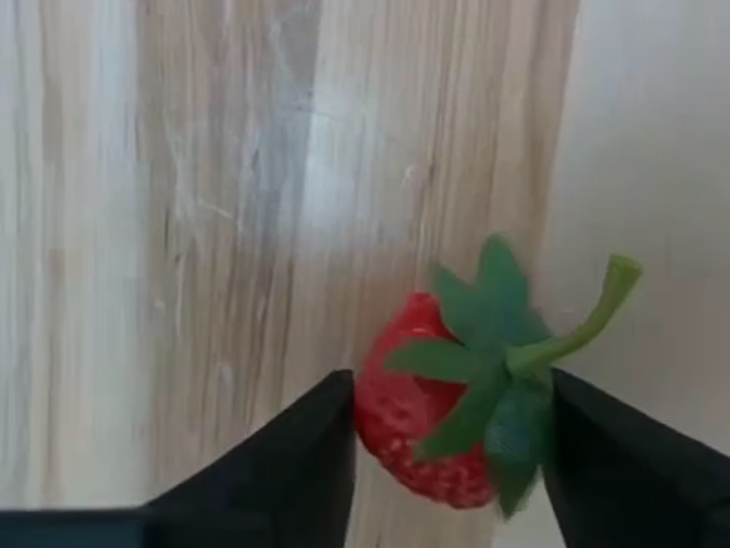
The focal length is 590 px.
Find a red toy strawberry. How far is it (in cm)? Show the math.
Pixel: (453, 386)
Edges: (401, 314), (551, 390)
Apparent span = sqrt((551 - 401)**2 + (390 - 314)**2) = 168 px
Physical span ~ 2.7 cm
Distance from the camera = focal length * physical span / apparent span = 590 * 2.7 / 168 = 9.5 cm
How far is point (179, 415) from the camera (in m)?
0.12
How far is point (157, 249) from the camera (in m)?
0.12
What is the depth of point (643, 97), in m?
0.10
